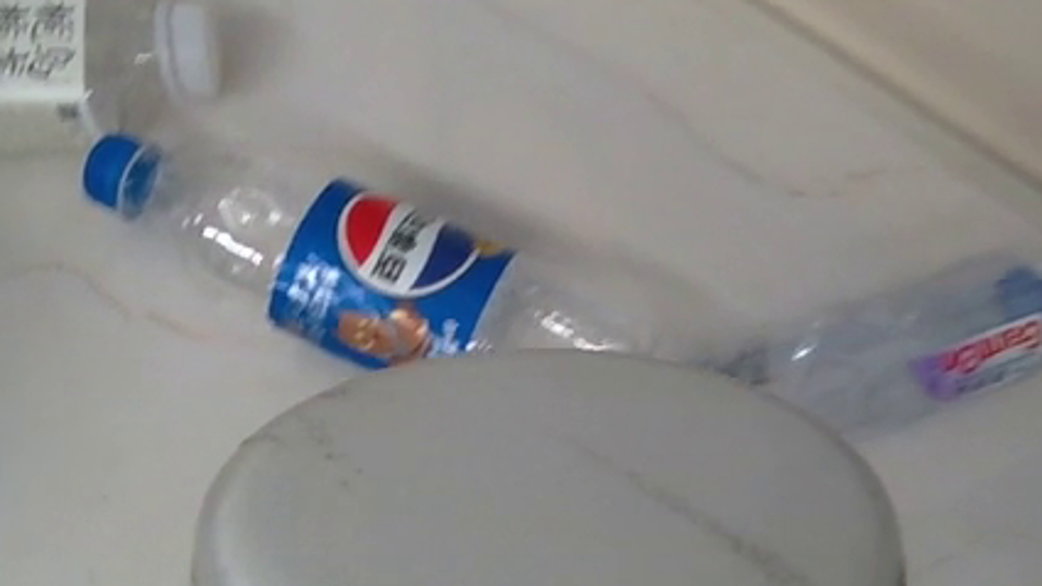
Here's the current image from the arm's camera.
Q: How far is the white cap at column 182, row 25 from where the picture was taken in millimeters? No need to be exact. Format: JSON
A: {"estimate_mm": 393}
Q: Give an estimate of the overall length of the white cap at column 182, row 25. Use millimeters. No need to be exact. Format: JSON
A: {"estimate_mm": 40}
Q: I'm wondering whether the white cap at column 182, row 25 is less wide than 10 millimetres. Format: JSON
A: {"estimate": false}
